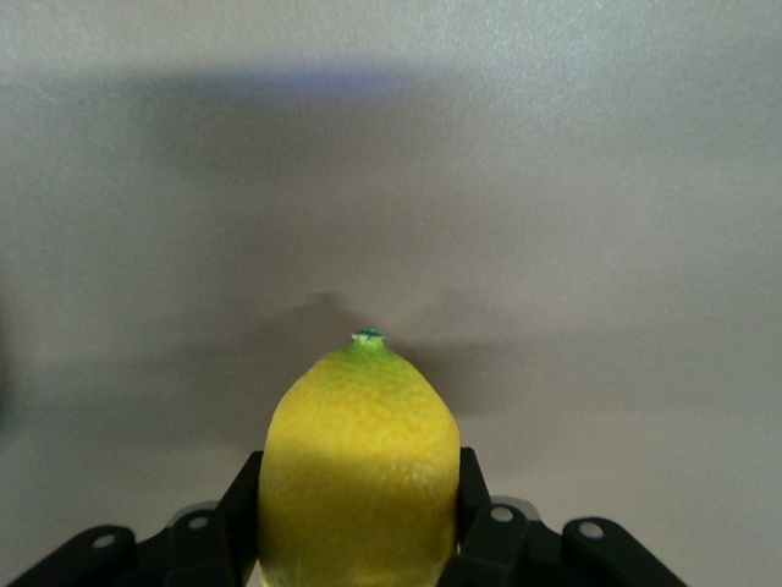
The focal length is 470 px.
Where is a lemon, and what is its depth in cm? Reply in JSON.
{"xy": [359, 477], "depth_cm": 11.5}
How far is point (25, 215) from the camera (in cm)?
16.7
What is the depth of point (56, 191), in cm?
16.3
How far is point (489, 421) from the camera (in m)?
0.204
